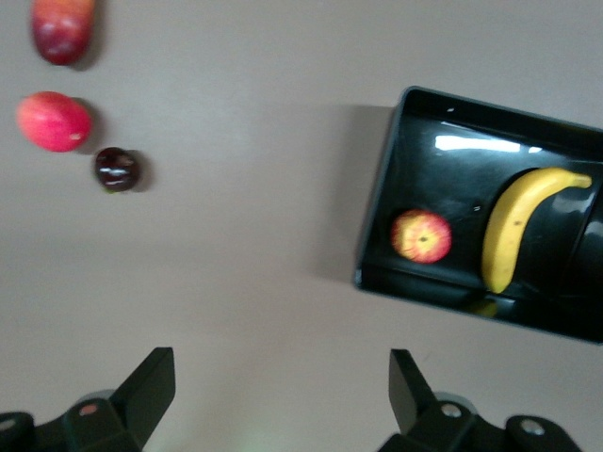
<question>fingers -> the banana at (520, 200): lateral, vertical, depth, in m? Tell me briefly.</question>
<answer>Shift 0.29 metres right, 0.07 metres up and 0.31 metres forward.</answer>
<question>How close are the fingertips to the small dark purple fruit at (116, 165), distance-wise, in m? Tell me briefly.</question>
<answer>0.42 metres away.</answer>
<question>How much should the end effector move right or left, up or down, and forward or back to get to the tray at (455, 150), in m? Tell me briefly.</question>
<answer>Estimate: 0.22 metres right, 0.14 metres up and 0.35 metres forward.</answer>
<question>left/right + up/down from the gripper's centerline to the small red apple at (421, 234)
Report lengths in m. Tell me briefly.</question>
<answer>That's 0.16 metres right and 0.03 metres up.</answer>
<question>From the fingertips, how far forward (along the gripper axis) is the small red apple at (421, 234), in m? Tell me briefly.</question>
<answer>Approx. 0.30 metres.</answer>
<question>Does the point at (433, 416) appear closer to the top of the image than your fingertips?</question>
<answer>No.</answer>
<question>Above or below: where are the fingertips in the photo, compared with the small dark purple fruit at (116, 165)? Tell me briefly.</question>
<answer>The fingertips appear below the small dark purple fruit at (116, 165) in the photo.</answer>
